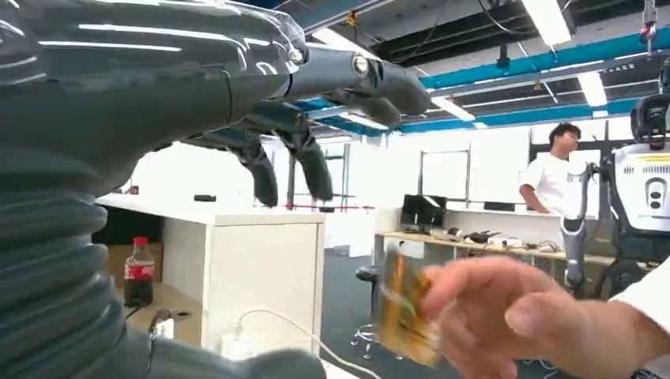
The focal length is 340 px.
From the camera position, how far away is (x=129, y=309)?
0.771 metres

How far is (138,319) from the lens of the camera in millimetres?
740

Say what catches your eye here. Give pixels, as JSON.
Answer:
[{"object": "card", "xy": [404, 314]}]
